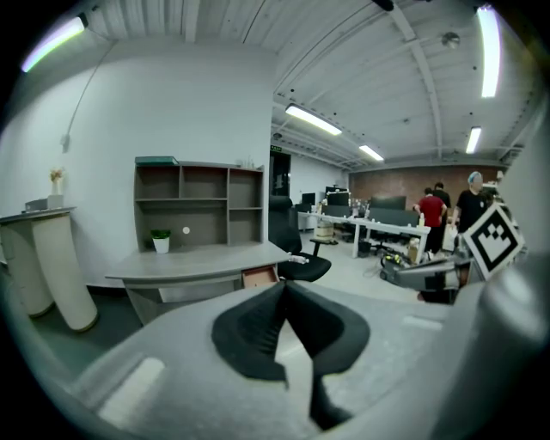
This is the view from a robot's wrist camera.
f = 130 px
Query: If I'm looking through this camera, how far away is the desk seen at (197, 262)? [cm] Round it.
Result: 60 cm
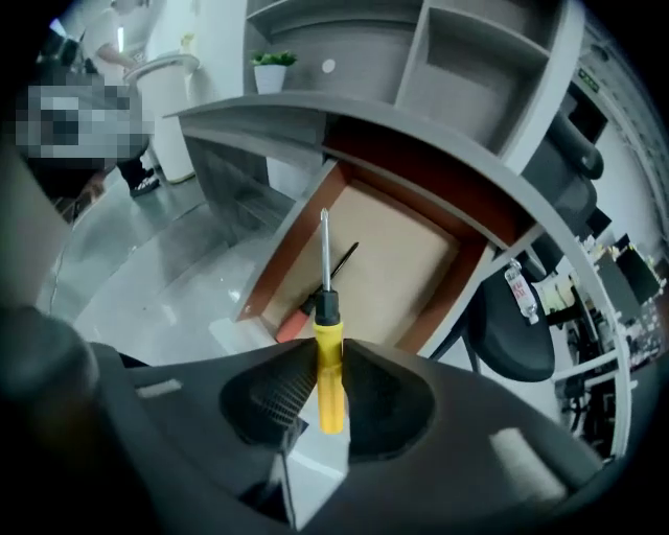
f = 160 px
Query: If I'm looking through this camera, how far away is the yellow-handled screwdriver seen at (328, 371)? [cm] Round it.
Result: 10 cm
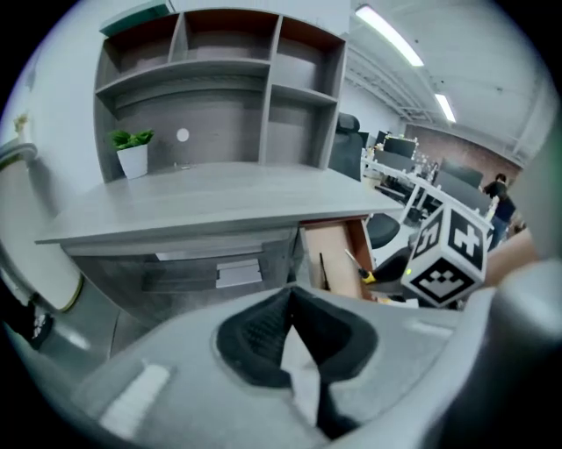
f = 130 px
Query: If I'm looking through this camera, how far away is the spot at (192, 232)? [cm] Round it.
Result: 18 cm
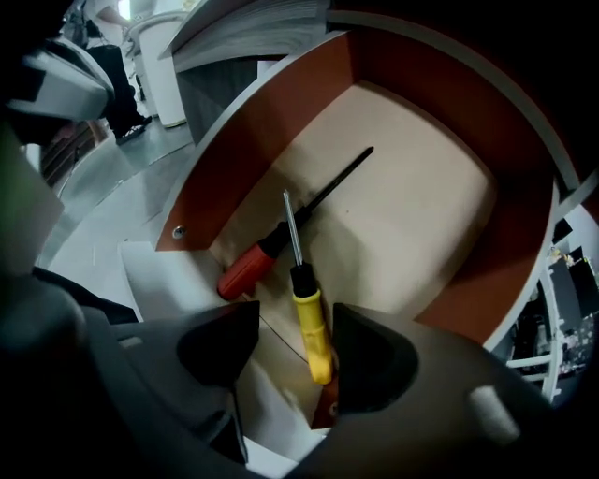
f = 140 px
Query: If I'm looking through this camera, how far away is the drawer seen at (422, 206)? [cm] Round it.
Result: 9 cm
